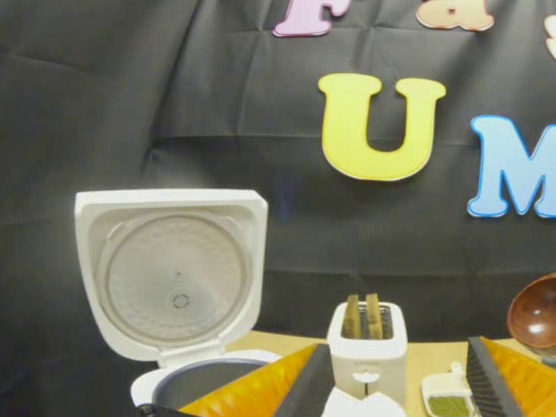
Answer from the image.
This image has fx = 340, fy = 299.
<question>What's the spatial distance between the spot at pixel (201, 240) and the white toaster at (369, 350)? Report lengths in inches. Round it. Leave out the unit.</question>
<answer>13</answer>
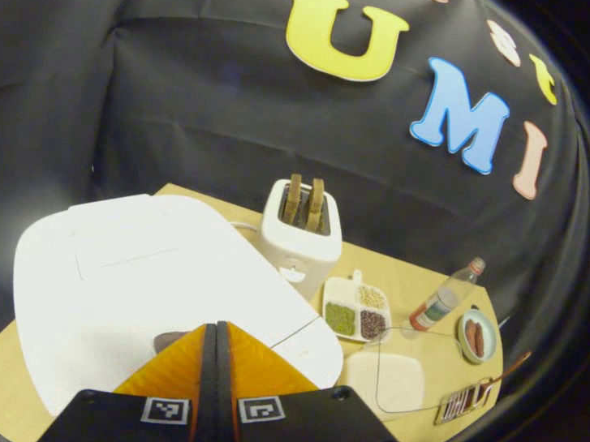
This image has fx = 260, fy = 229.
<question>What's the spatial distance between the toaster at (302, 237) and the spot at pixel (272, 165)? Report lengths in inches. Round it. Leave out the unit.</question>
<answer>17</answer>
